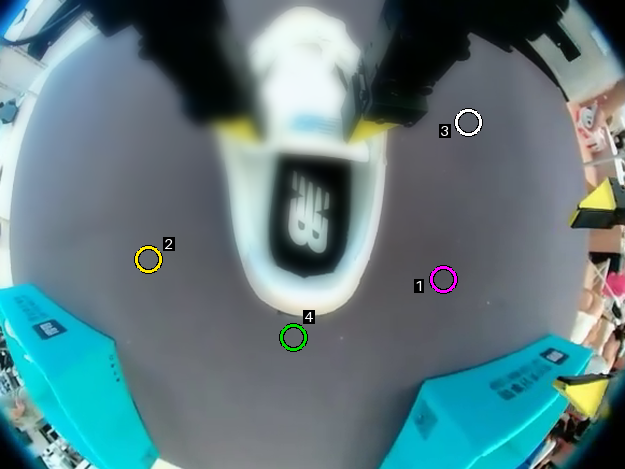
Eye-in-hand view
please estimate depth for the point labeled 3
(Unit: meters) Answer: The point labeled 3 sits about 0.213 m away.
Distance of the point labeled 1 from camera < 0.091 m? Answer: No.
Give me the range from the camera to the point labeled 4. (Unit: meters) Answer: Estimated at 0.206 m.
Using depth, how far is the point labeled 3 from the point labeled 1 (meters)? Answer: Around 0.199 m.
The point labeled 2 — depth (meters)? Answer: 0.199 m.
